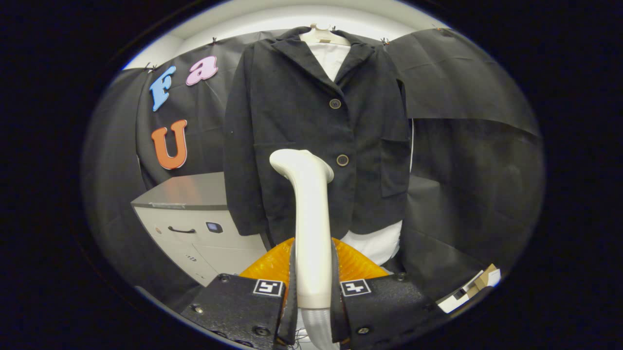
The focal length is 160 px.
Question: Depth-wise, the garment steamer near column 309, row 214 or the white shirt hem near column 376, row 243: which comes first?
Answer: The garment steamer.

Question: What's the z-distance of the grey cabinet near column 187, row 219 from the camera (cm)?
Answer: Roughly 30.3 cm.

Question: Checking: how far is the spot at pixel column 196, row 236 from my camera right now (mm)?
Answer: Roughly 323 mm.

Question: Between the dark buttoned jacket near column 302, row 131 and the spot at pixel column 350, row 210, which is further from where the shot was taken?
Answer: The spot at pixel column 350, row 210.

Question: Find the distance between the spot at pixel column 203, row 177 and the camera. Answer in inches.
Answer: Roughly 20.9 in.

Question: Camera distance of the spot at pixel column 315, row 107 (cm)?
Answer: Roughly 27.0 cm.

